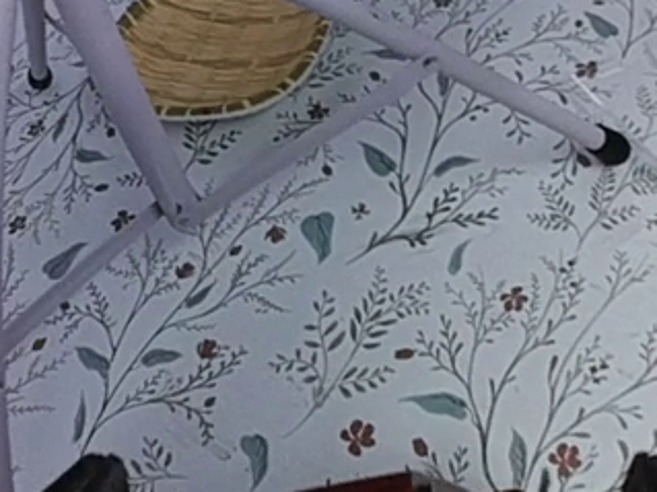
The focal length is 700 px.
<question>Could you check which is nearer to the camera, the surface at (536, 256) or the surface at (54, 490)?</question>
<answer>surface at (54, 490)</answer>
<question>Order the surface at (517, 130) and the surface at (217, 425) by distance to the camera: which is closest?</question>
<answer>surface at (217, 425)</answer>
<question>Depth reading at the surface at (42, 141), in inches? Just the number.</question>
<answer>18.9</answer>
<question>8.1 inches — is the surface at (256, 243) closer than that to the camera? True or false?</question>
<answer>False.</answer>
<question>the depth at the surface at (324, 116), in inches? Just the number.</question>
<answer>17.6</answer>
